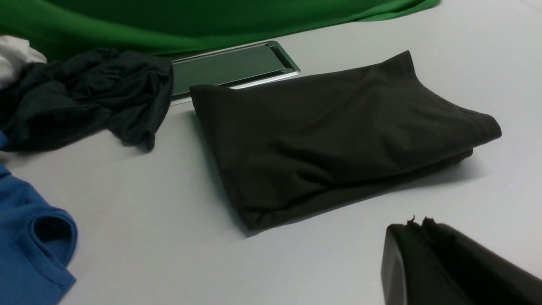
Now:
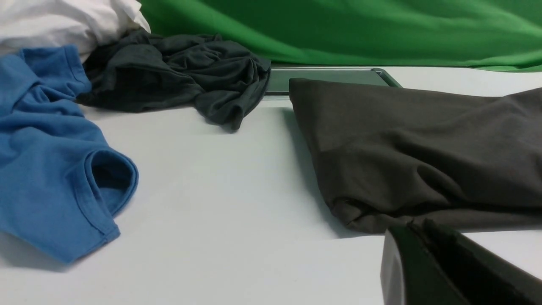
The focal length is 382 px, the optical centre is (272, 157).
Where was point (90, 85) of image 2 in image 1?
[6, 138]
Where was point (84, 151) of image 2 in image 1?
[25, 220]
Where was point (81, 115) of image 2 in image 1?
[7, 173]
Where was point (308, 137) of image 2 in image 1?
[212, 151]
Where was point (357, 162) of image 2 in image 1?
[250, 175]
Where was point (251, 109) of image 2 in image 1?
[161, 122]
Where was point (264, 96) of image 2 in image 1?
[171, 102]
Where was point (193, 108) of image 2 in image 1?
[108, 131]
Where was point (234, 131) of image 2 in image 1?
[150, 150]
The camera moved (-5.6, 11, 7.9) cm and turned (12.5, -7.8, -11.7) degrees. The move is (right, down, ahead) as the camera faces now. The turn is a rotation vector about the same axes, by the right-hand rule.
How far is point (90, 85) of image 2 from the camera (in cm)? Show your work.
In image 1: (6, 138)
Lens distortion: small
Without the rotation = (6, 138) rotated by (-12.5, 7.8, 11.7) degrees = (77, 175)
Parallax in y = 175 - 85 = 90 px
Pixels from centre = 175 - 157 = 18 px
Depth = (focal length * move down - pixels from centre * move ahead) / parallax = (382 * 11 - 18 * 7.9) / 90 = (4202 - 142.2) / 90 = 4059.8 / 90 = 45.1 cm
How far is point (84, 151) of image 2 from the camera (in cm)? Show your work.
In image 1: (25, 220)
Lens distortion: small
Without the rotation = (25, 220) rotated by (-12.5, 7.8, 11.7) degrees = (69, 255)
Parallax in y = 255 - 151 = 104 px
Pixels from centre = 255 - 157 = 98 px
Depth = (focal length * move down - pixels from centre * move ahead) / parallax = (382 * 11 - 98 * 7.9) / 104 = (4202 - 774.2) / 104 = 3427.8 / 104 = 33.0 cm
